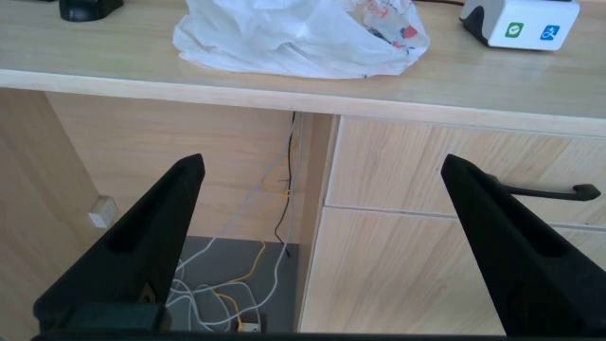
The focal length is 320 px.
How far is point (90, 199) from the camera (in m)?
1.09
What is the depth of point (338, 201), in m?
0.39
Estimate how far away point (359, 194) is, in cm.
37.9
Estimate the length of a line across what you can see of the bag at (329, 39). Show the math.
Real span ≈ 27.8 cm
Opposite edges: (172, 39), (429, 39)
Span in pixels = 429 − 172 = 257 px
